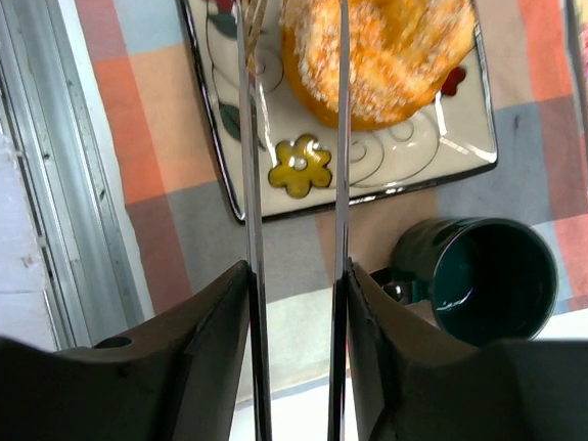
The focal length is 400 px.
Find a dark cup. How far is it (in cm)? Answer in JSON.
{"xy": [489, 276], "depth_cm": 31.5}
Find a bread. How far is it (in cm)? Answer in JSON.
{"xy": [387, 36], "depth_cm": 24.3}
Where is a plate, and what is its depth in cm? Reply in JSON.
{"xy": [326, 189], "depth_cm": 30.3}
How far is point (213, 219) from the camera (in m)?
0.303
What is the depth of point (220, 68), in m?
0.285
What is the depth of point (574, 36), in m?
0.335
